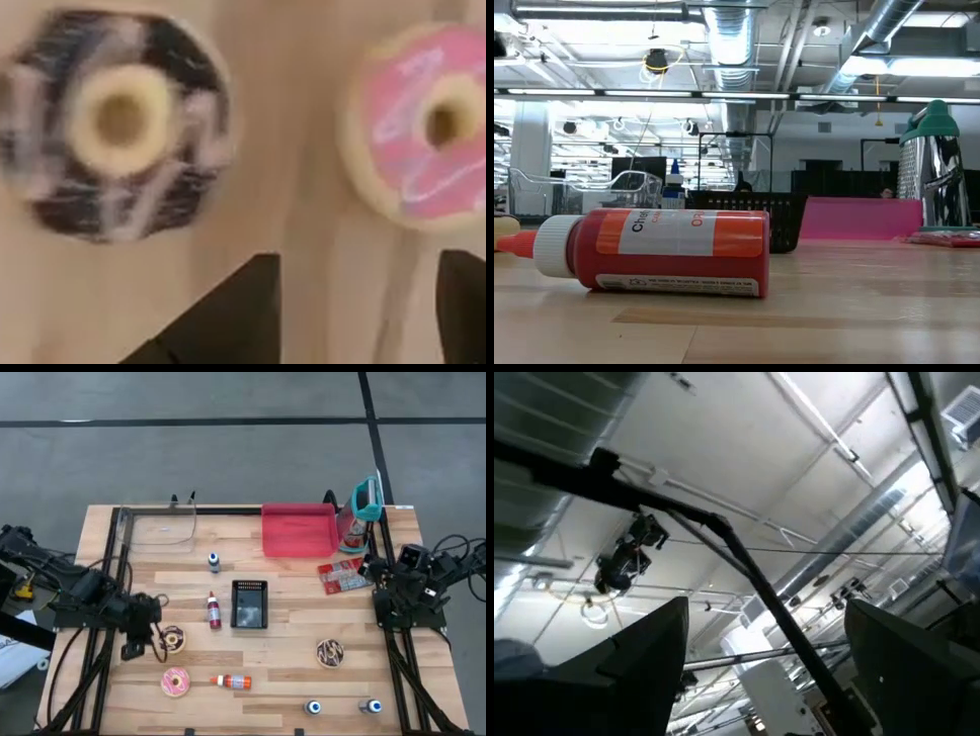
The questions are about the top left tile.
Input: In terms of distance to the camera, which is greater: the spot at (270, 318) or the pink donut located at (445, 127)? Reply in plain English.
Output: Out of the spot at (270, 318) and the pink donut located at (445, 127), the one further from the camera is the pink donut located at (445, 127).
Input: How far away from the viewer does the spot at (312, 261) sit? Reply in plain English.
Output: By my estimate, the spot at (312, 261) is 27.5 cm from the camera.
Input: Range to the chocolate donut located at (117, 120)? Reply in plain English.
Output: The image puts the chocolate donut located at (117, 120) at a depth of 22.4 cm.
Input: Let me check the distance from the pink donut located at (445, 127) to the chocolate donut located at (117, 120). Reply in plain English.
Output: Straight-line distance, the pink donut located at (445, 127) to the chocolate donut located at (117, 120): 12.6 cm.
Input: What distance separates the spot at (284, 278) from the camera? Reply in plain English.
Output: By my estimate, the spot at (284, 278) is 27.3 cm from the camera.
